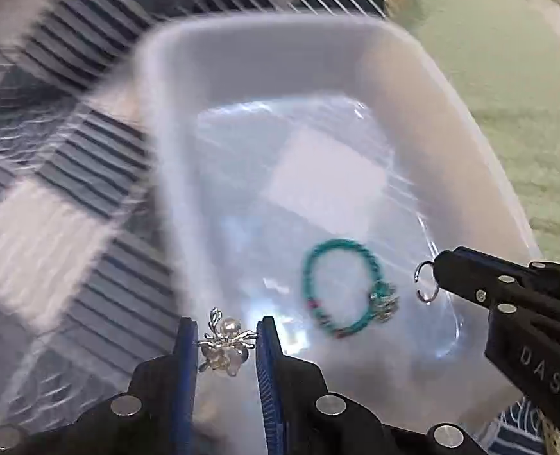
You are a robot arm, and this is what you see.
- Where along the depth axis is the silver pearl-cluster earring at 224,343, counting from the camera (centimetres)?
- 12 cm
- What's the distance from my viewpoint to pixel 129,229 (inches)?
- 9 in
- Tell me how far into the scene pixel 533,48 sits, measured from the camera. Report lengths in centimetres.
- 31 cm
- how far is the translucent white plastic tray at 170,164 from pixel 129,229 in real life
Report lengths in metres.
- 0.07 m
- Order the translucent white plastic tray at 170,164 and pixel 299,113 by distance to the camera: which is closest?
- the translucent white plastic tray at 170,164
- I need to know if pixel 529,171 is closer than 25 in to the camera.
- yes
